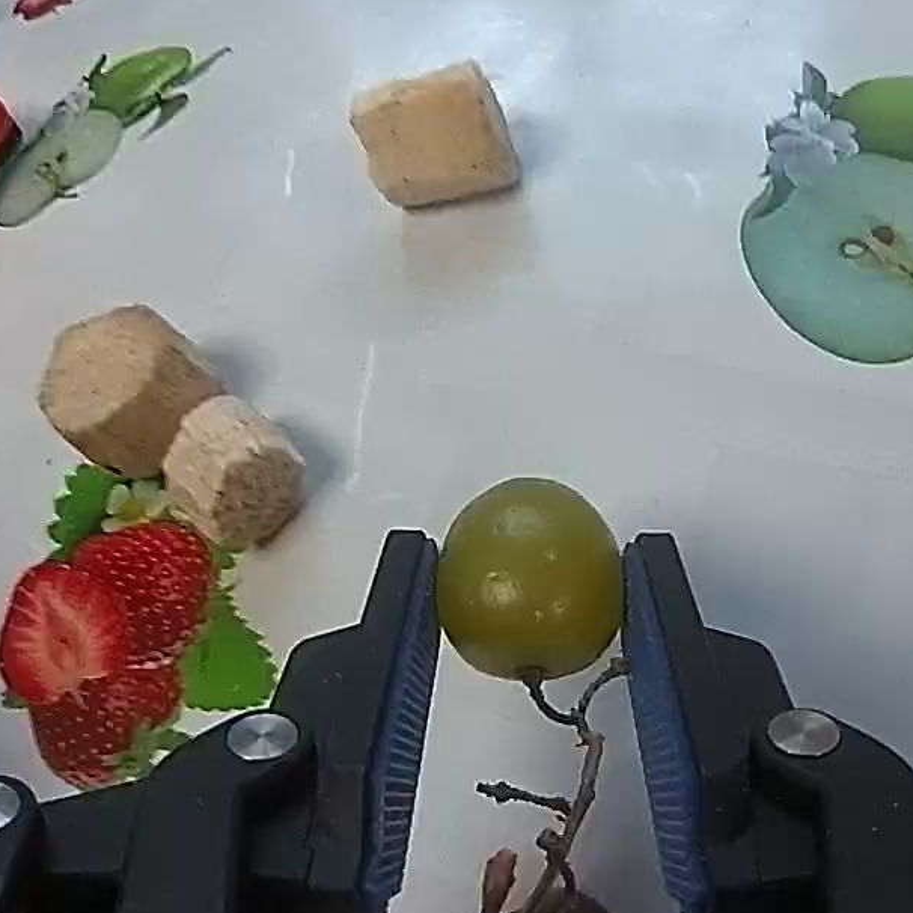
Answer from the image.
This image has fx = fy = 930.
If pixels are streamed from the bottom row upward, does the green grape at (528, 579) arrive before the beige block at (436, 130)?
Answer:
Yes
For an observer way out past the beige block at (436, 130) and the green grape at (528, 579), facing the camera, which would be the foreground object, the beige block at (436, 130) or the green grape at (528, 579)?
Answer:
The beige block
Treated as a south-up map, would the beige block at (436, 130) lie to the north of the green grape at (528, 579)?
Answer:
No
